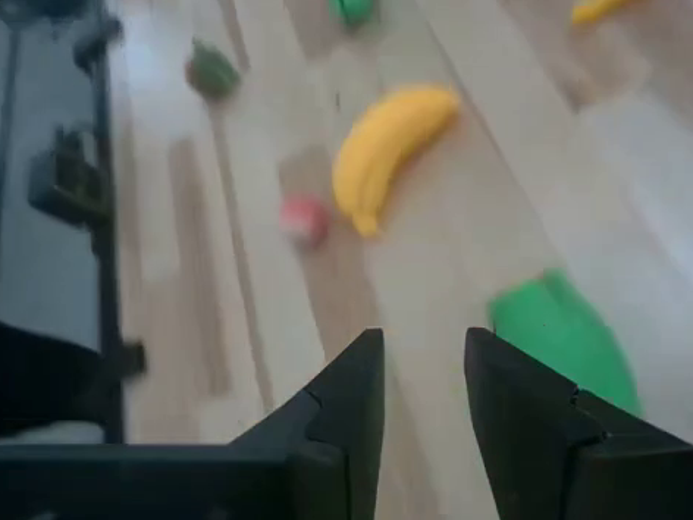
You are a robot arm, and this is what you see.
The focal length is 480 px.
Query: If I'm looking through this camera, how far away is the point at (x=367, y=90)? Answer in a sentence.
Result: The depth of the point at (x=367, y=90) is 0.321 m.
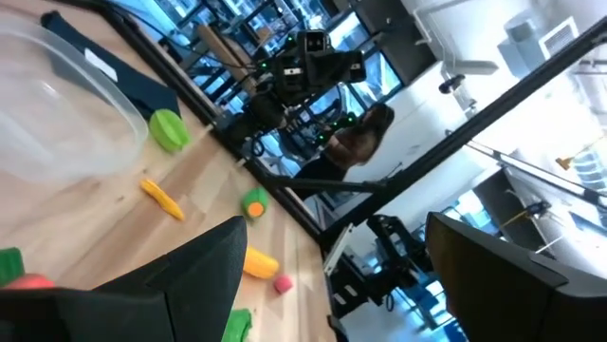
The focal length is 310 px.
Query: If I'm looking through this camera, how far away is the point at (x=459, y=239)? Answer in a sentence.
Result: The depth of the point at (x=459, y=239) is 0.086 m.
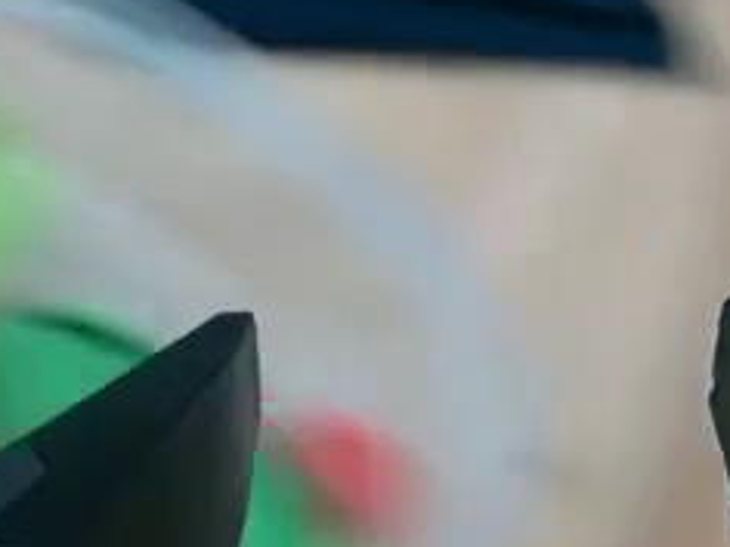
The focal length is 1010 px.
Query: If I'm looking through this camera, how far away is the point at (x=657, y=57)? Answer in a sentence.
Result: The depth of the point at (x=657, y=57) is 0.353 m.
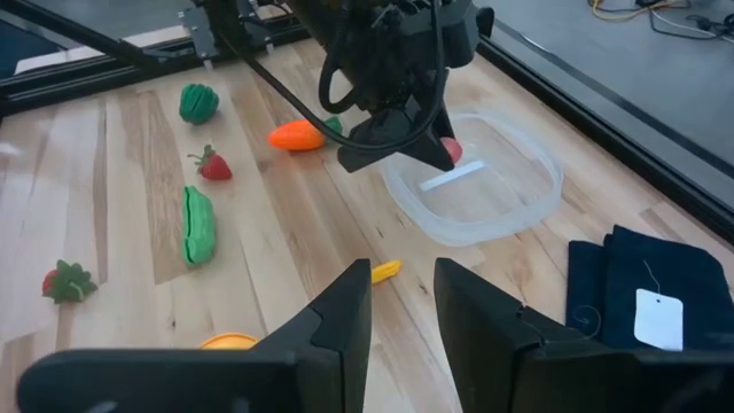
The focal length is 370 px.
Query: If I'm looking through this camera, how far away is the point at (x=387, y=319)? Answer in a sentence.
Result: The depth of the point at (x=387, y=319) is 0.337 m.
